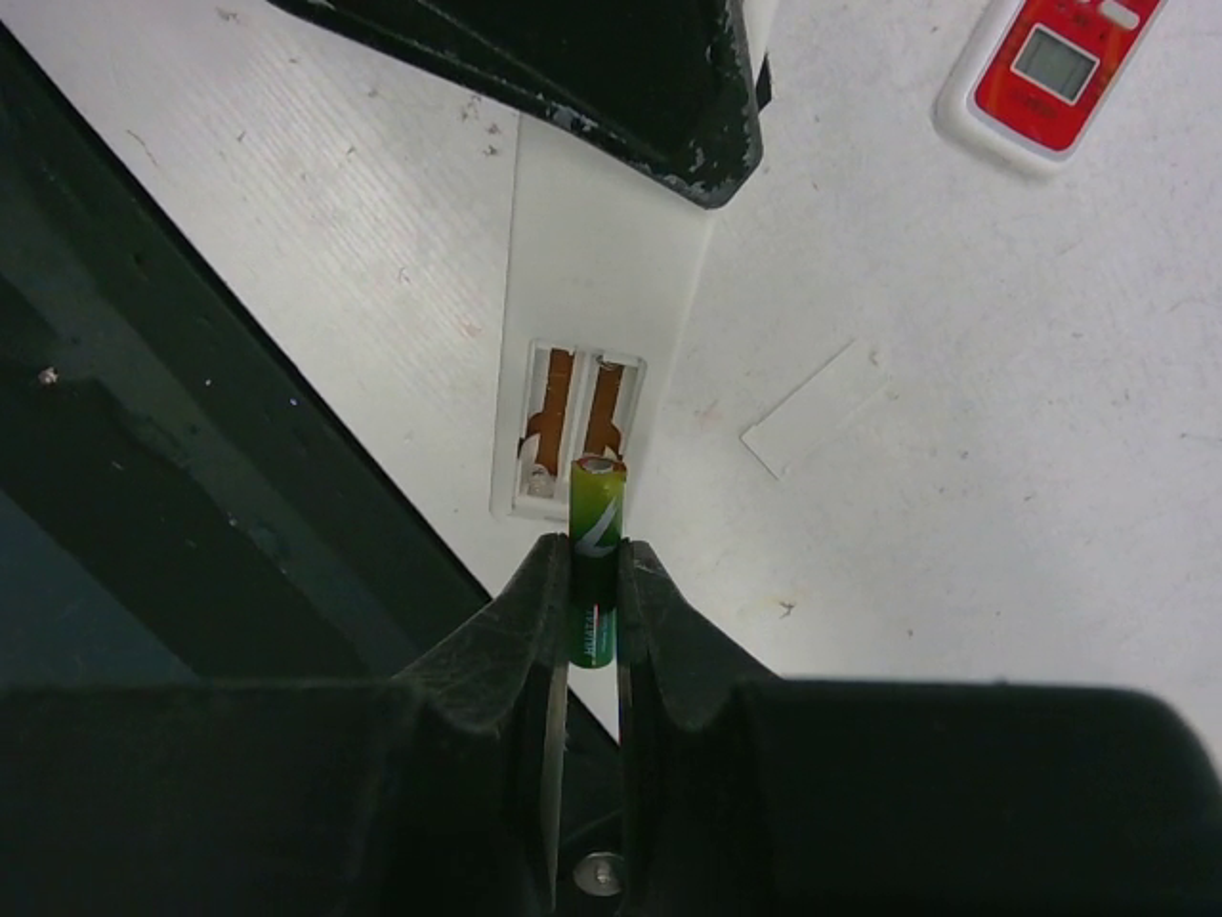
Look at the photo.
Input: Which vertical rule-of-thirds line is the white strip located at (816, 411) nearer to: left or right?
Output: right
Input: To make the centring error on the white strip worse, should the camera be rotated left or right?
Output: left
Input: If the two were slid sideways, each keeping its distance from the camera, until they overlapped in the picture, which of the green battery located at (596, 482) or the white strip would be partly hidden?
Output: the white strip
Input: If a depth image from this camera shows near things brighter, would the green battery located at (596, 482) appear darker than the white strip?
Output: no
